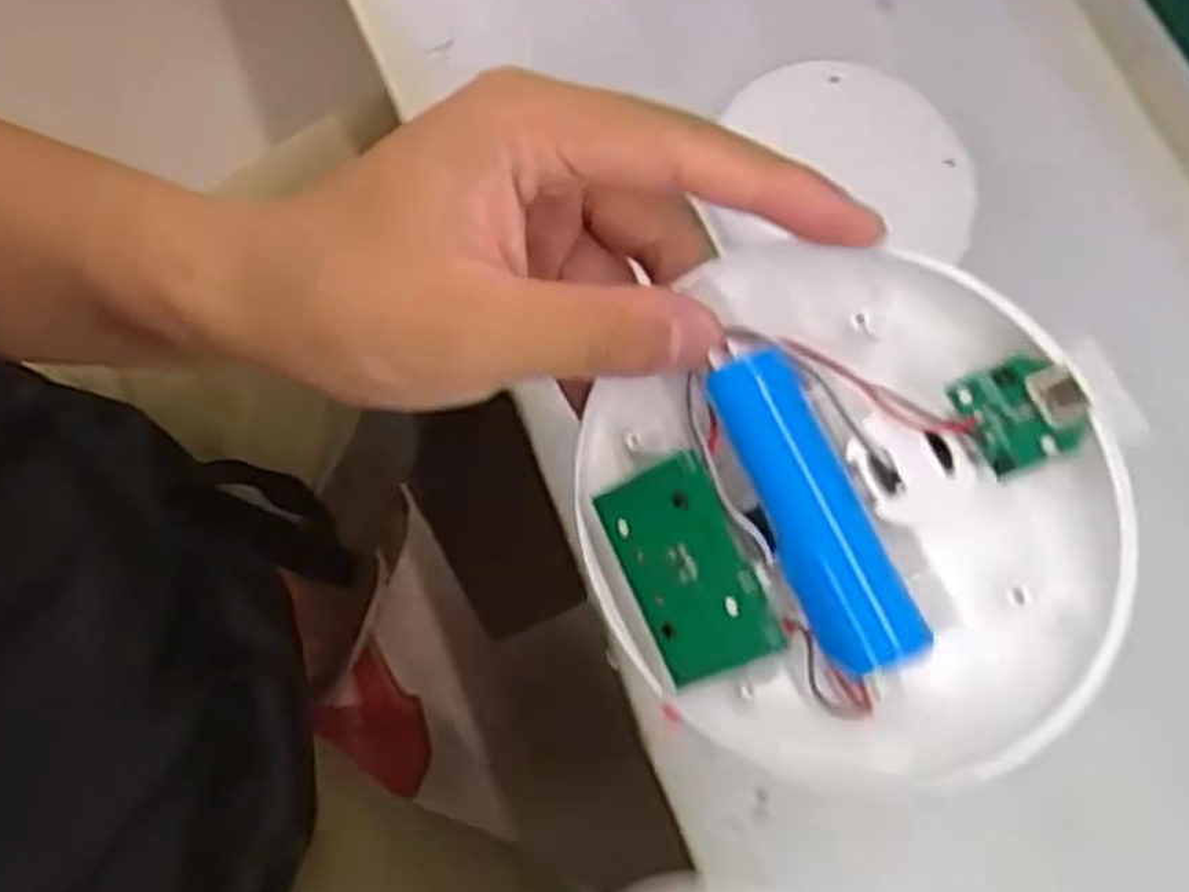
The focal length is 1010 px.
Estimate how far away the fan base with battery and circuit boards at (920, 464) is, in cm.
20.8
